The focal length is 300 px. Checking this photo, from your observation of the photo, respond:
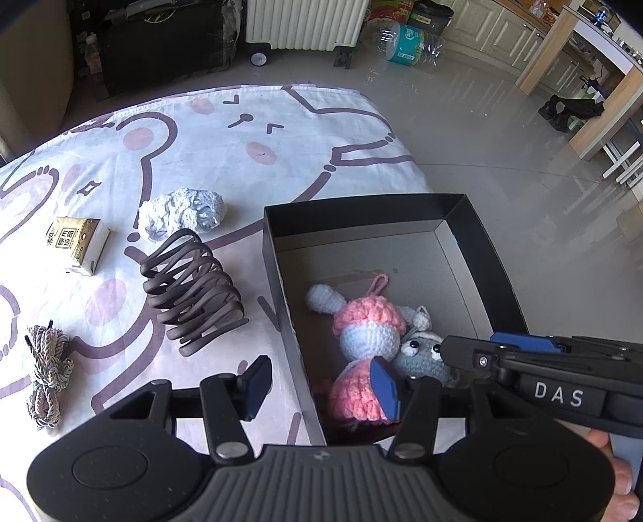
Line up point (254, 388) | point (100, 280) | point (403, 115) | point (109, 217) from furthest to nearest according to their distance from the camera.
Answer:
point (403, 115), point (109, 217), point (100, 280), point (254, 388)

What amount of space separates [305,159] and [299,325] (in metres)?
0.202

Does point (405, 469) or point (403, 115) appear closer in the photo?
point (405, 469)

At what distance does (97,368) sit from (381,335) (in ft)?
0.785

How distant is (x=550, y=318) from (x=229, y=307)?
694 mm

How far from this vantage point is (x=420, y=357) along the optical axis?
0.208 metres

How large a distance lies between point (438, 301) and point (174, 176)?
0.316 m

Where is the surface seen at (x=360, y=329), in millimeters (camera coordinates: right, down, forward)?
(28, 26, 209)

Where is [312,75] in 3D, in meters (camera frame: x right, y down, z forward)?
(-0.021, -0.642, 0.713)

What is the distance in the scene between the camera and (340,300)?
0.793 ft

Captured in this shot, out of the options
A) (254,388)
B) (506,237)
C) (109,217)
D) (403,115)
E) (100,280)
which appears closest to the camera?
(254,388)

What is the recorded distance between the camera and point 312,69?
0.729 m

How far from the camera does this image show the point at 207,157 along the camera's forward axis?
0.308 meters

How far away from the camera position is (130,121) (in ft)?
1.010

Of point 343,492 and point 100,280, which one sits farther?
point 100,280

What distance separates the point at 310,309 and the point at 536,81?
199.8 cm

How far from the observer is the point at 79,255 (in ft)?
0.691

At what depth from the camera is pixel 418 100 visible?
763mm

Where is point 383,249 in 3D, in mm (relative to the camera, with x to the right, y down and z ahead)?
(64, -44, 295)

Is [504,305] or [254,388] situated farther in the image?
[504,305]

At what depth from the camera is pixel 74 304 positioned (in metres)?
0.217

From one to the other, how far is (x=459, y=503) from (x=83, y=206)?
1.287 ft

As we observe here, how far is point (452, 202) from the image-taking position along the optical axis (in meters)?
0.269
